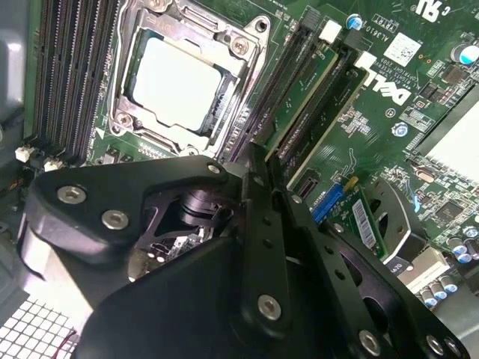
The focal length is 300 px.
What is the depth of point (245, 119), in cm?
17.1
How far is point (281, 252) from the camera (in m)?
0.084
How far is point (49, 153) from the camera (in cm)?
19.7
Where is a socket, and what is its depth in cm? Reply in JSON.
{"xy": [179, 75], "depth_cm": 16.0}
